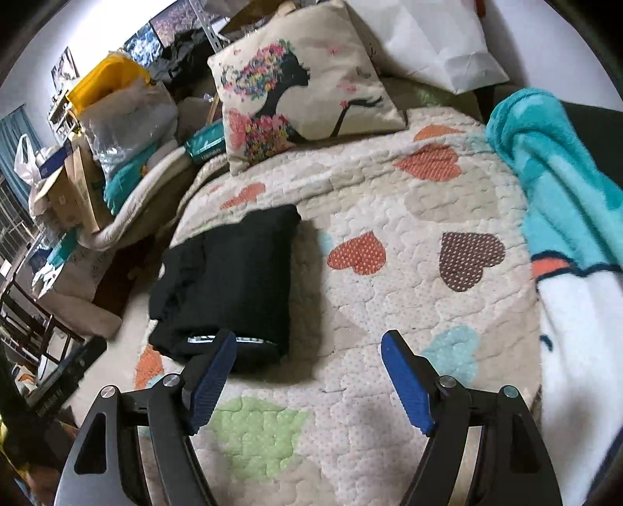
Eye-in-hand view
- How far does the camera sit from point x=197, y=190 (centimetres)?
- Maybe 54.8 centimetres.
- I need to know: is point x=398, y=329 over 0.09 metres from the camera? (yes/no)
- Yes.
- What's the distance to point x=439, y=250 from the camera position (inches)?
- 8.6 inches or so.
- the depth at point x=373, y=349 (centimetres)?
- Somewhere near 18.9 centimetres.
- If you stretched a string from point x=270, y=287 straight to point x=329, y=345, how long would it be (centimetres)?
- Approximately 7.3 centimetres.
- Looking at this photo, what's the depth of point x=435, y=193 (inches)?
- 10.2 inches, roughly.
